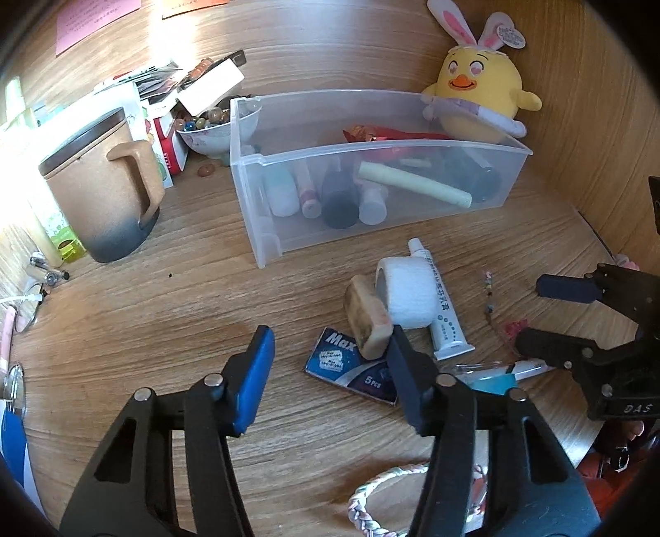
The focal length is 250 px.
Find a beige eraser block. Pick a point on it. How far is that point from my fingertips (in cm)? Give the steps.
Where the fingertips would meet: at (329, 333), depth ≈ 13.1 cm
Beige eraser block: at (367, 318), depth ≈ 10.8 cm
Ahead = object depth − fingertip depth = 10.8 − 13.1 = -2.3 cm
Right of the fingertips ≈ 1.7 cm
Down from the fingertips ≈ -1.2 cm
Total distance = √(ahead² + right² + down²) = √((-2.3)² + 1.7² + (-1.2)²) = 3.1 cm
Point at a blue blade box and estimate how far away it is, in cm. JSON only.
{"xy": [351, 368], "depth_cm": 11.7}
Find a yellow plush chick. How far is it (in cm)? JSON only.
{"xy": [479, 87], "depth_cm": 24.1}
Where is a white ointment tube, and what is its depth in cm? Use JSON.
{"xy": [444, 318], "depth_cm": 13.0}
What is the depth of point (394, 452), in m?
0.094
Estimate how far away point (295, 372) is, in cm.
12.2
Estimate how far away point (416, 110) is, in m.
0.266
